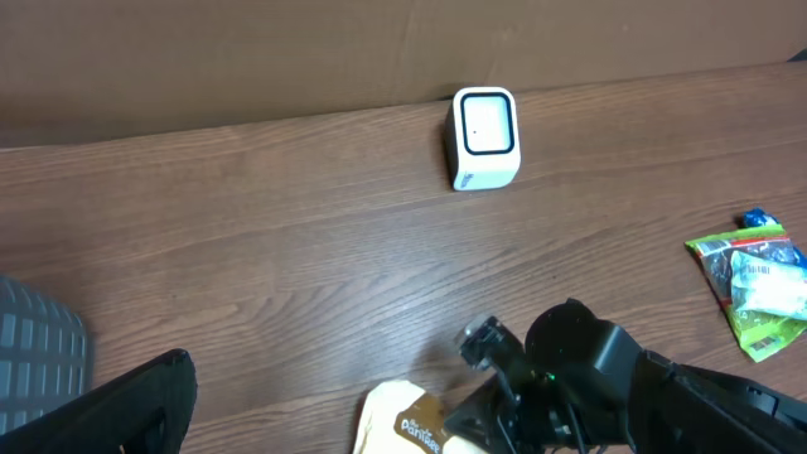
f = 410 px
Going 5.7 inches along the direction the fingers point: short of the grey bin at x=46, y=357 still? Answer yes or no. yes
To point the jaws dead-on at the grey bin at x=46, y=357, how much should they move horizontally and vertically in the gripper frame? left: 12.5 inches, down: 7.4 inches
